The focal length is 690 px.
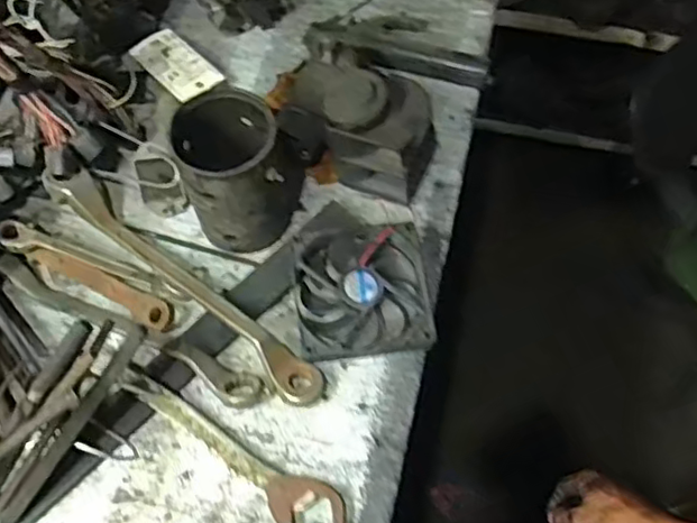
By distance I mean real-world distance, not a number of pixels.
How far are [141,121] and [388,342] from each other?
0.366 m

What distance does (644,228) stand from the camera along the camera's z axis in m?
1.583

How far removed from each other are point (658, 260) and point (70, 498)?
4.549ft

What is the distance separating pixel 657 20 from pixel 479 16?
849mm

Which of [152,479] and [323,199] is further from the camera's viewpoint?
[323,199]

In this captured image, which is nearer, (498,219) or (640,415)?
(640,415)

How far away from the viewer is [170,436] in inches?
23.25

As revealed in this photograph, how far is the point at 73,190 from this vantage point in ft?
2.191

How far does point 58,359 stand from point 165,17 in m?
0.489

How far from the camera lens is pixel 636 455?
5.435 ft

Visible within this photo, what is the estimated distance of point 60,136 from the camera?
65.6 centimetres

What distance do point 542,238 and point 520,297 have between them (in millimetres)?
168

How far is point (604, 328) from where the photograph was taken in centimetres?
167.0

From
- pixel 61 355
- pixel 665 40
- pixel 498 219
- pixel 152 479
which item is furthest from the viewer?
pixel 498 219

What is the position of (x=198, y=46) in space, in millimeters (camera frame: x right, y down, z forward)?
(-168, -240, 792)

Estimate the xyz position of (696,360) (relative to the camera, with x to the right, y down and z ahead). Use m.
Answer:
(0.783, 0.224, 1.534)

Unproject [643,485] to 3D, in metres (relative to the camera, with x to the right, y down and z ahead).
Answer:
(0.719, 0.546, 1.648)

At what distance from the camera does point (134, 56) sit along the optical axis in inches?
30.13

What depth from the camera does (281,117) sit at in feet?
2.247

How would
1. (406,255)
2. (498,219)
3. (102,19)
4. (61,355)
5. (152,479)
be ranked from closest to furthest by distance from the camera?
(61,355) → (152,479) → (406,255) → (102,19) → (498,219)

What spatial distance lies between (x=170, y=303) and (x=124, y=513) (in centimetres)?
18.5

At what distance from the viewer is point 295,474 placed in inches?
22.57

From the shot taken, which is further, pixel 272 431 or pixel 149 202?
pixel 149 202
